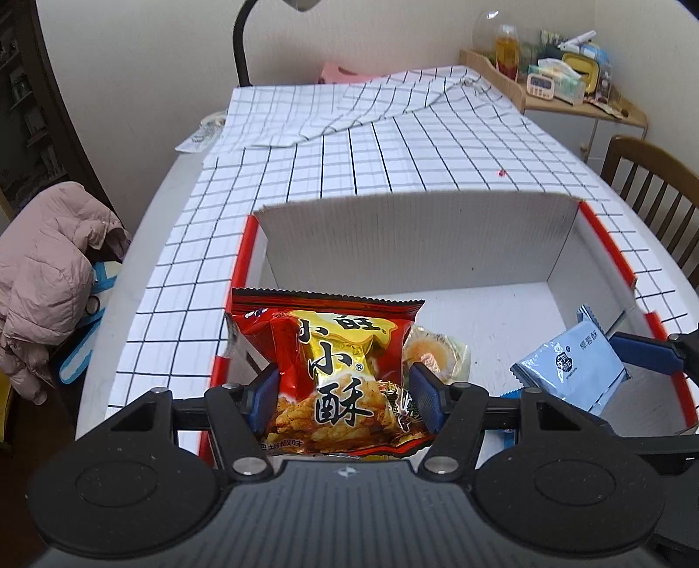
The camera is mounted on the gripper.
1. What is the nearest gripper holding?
A red and yellow snack bag.
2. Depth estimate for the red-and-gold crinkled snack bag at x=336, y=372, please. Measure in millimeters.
120
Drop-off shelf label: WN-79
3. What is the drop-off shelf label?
WN-79
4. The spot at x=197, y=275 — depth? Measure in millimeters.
346
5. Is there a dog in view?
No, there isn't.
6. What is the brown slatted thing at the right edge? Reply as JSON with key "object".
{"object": "wooden chair"}
